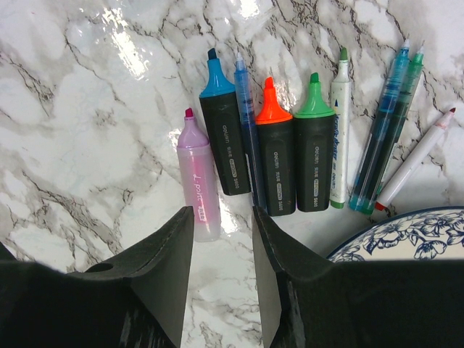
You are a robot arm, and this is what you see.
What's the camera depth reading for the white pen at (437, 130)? 19.5 cm
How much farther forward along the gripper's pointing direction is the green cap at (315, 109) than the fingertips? 6.8 cm
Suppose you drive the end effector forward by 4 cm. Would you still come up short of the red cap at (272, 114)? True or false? True
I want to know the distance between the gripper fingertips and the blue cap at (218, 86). 7.9 cm
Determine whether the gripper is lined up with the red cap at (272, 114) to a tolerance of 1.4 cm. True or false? False
